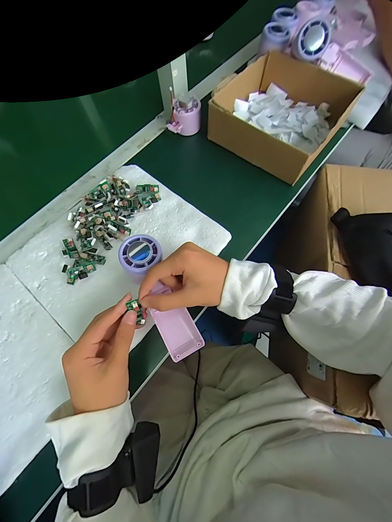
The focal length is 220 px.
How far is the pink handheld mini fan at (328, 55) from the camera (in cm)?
41.8
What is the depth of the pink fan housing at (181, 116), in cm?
44.4
